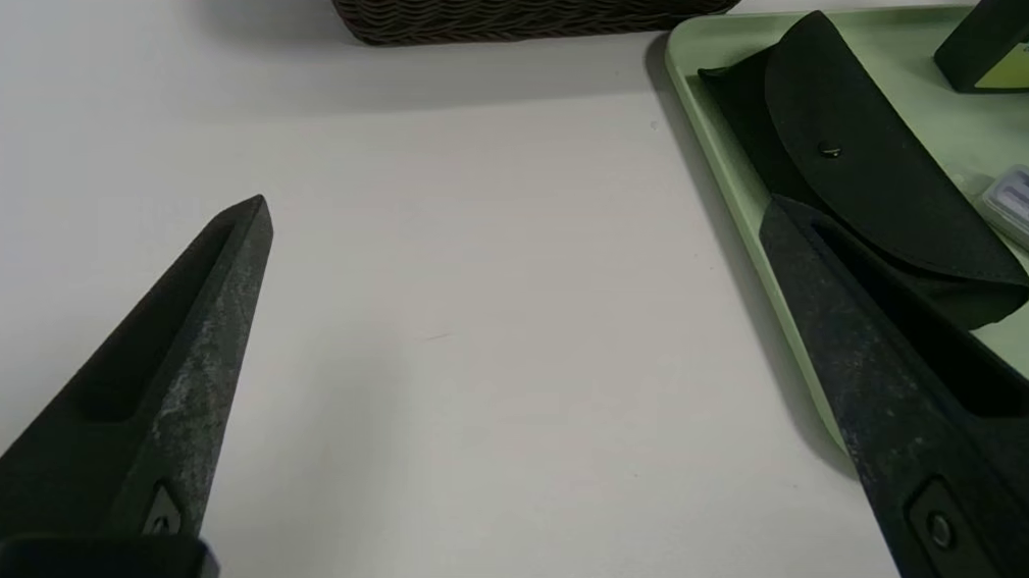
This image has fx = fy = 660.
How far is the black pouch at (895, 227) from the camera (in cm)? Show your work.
Real span ≈ 16.2 cm
Edges: (758, 53), (973, 327)
Span in the image = √((973 - 758)² + (327 - 53)²) = 348 px
Distance = focal length · real span / span in the image = 660 · 16.2 / 348 = 30.7 cm
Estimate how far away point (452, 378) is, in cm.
26.8
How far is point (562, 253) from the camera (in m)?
0.303
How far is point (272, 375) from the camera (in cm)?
26.4
